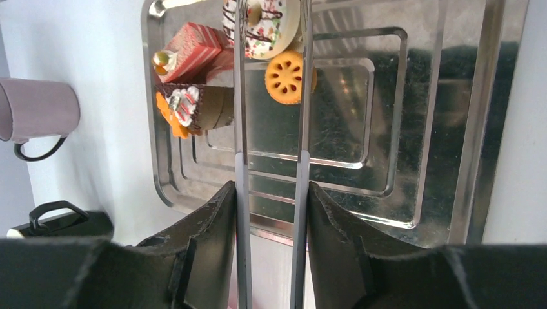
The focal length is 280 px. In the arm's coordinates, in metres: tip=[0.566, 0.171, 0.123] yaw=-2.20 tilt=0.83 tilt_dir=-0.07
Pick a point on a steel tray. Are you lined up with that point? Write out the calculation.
Steel tray: pixel (336, 135)
Spot straight below the gripper: (337, 150)
Offset right in the image ≈ -0.001 m
Offset up in the image ≈ 0.013 m
Image right, in the arm's axes = (cos(yaw), sin(yaw)) = (cos(-2.20), sin(-2.20)) = (-0.589, -0.808)
Image up, in the arm's axes = (-sin(yaw), cos(yaw)) = (0.808, -0.589)
Move = offset right * image right + offset up * image up = -0.001 * (-0.589, -0.808) + 0.013 * (0.808, -0.589) = (0.011, -0.007) m
Target = tip + move = (0.566, 0.171) + (0.011, -0.007) = (0.577, 0.164) m
Distance to move = sqrt(0.011^2 + (-0.007)^2) = 0.013 m
Lined up (within 0.02 m)? 0.013 < 0.02, so yes
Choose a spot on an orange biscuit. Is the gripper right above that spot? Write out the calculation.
Orange biscuit: pixel (287, 77)
Spot straight below the gripper: (337, 150)
Offset right in the image ≈ -0.044 m
Offset up in the image ≈ 0.062 m
Image right, in the arm's axes = (cos(yaw), sin(yaw)) = (cos(-2.20), sin(-2.20)) = (-0.589, -0.808)
Image up, in the arm's axes = (-sin(yaw), cos(yaw)) = (0.808, -0.589)
Move = offset right * image right + offset up * image up = -0.044 * (-0.589, -0.808) + 0.062 * (0.808, -0.589) = (0.076, -0.001) m
Target = tip + move = (0.566, 0.171) + (0.076, -0.001) = (0.642, 0.170) m
Distance to move = sqrt(0.076^2 + (-0.001)^2) = 0.076 m
Lined up (within 0.02 m)? 0.076 >= 0.02, so no
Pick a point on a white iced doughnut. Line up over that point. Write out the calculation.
White iced doughnut: pixel (264, 19)
Spot straight below the gripper: (337, 150)
Offset right in the image ≈ -0.054 m
Offset up in the image ≈ 0.107 m
Image right, in the arm's axes = (cos(yaw), sin(yaw)) = (cos(-2.20), sin(-2.20)) = (-0.589, -0.808)
Image up, in the arm's axes = (-sin(yaw), cos(yaw)) = (0.808, -0.589)
Move = offset right * image right + offset up * image up = -0.054 * (-0.589, -0.808) + 0.107 * (0.808, -0.589) = (0.118, -0.019) m
Target = tip + move = (0.566, 0.171) + (0.118, -0.019) = (0.684, 0.152) m
Distance to move = sqrt(0.118^2 + (-0.019)^2) = 0.120 m
Lined up already (within 0.02 m)? 0.120 >= 0.02, so no
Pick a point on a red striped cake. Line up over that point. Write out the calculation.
Red striped cake: pixel (194, 47)
Spot straight below the gripper: (337, 150)
Offset right in the image ≈ -0.129 m
Offset up in the image ≈ 0.090 m
Image right, in the arm's axes = (cos(yaw), sin(yaw)) = (cos(-2.20), sin(-2.20)) = (-0.589, -0.808)
Image up, in the arm's axes = (-sin(yaw), cos(yaw)) = (0.808, -0.589)
Move = offset right * image right + offset up * image up = -0.129 * (-0.589, -0.808) + 0.090 * (0.808, -0.589) = (0.149, 0.051) m
Target = tip + move = (0.566, 0.171) + (0.149, 0.051) = (0.715, 0.222) m
Distance to move = sqrt(0.149^2 + 0.051^2) = 0.157 m
Lined up already (within 0.02 m)? 0.157 >= 0.02, so no
